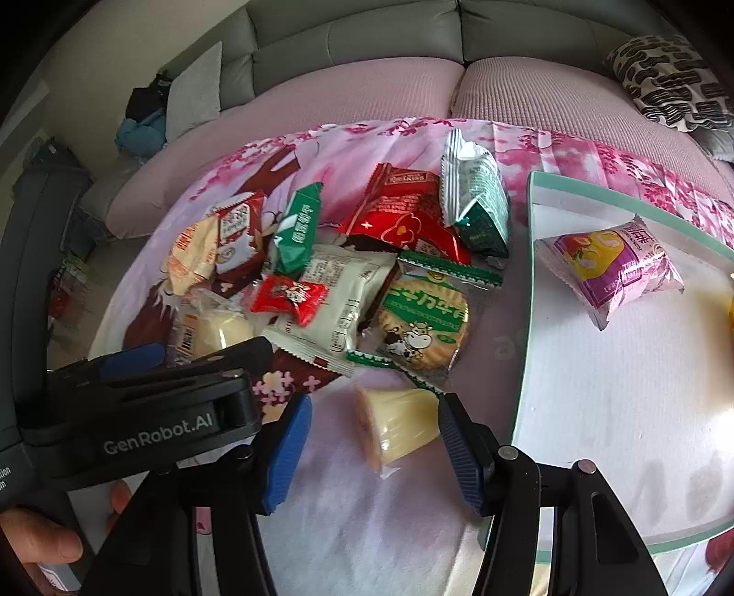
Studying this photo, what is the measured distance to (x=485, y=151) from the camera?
138 mm

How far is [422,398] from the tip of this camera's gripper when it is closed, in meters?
0.02

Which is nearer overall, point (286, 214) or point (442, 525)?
point (442, 525)

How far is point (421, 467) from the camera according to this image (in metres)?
0.13

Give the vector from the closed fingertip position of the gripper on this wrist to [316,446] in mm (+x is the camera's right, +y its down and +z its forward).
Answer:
(-33, 33, 18)

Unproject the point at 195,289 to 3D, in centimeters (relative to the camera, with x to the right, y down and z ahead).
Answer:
(-13.4, -2.6, 18.2)

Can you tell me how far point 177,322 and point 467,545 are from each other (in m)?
0.23

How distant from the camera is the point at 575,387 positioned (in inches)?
4.70

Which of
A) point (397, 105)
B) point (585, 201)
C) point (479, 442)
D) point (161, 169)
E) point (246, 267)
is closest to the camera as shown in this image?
point (479, 442)

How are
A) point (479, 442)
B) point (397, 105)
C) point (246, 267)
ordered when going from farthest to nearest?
point (397, 105) > point (246, 267) > point (479, 442)

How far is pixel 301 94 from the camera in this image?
1.615 feet

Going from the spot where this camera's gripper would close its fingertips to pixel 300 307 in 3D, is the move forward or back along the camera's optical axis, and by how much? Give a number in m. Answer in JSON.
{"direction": "forward", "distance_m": 0.030}

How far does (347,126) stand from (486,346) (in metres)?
0.33

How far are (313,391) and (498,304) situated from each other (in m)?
0.12

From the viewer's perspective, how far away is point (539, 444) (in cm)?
11.4

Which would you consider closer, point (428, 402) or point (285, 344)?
point (428, 402)

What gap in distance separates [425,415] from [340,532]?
8.1 centimetres

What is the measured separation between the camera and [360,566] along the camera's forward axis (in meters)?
0.11

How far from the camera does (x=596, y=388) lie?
0.12 metres

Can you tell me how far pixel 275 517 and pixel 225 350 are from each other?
104mm

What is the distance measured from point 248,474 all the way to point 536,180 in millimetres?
233

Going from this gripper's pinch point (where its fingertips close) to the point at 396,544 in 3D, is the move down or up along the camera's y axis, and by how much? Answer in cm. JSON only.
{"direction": "down", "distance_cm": 7.6}

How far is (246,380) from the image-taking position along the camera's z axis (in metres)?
0.07

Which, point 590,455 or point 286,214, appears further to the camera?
point 286,214

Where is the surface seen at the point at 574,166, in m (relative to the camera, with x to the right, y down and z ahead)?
(0.193, -0.150, 0.186)

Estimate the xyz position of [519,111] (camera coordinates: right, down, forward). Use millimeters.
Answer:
(205, -295, 267)

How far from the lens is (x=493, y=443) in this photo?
7.4 centimetres
